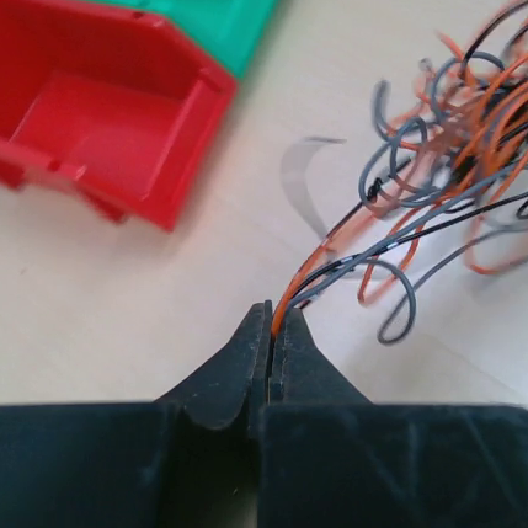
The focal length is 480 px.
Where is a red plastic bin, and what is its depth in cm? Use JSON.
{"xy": [89, 100], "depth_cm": 37.7}
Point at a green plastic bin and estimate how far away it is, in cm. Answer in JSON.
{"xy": [220, 1], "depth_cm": 39.6}
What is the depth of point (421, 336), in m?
0.297
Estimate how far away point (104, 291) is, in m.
0.328
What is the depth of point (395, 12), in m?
0.379
